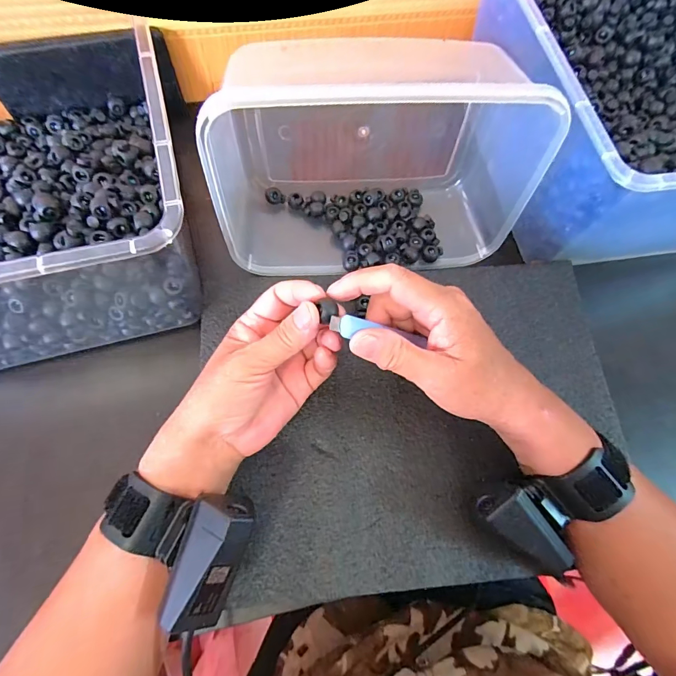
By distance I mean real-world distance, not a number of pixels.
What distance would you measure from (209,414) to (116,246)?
107mm

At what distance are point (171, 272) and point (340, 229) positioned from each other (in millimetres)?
161

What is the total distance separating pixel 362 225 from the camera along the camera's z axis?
1.194 feet

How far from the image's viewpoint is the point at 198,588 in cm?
20.3

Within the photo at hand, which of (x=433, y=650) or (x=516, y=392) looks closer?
(x=516, y=392)

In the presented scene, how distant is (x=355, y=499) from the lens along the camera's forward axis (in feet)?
0.940

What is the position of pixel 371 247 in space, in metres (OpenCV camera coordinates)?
(0.031, -0.084, 0.357)

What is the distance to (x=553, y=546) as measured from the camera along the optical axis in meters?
0.249

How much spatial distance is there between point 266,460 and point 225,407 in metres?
0.080

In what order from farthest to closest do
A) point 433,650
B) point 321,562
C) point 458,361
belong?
point 433,650 → point 321,562 → point 458,361

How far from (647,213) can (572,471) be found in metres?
0.203

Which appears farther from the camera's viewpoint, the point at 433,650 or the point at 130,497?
the point at 433,650

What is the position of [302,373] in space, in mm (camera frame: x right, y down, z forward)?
(-25, 25, 275)

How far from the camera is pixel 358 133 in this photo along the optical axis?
33.4 cm

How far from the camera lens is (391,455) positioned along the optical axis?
0.299m

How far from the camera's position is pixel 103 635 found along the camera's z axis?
0.207 m

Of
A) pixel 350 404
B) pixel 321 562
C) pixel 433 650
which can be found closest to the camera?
pixel 321 562

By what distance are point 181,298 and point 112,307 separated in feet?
0.161

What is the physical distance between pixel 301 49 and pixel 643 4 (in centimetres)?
34.7

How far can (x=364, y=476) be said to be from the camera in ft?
0.961

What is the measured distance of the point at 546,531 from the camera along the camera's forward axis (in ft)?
0.810

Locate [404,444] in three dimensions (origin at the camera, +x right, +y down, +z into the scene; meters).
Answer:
(0.053, 0.083, 0.302)

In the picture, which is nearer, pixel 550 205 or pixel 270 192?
pixel 550 205
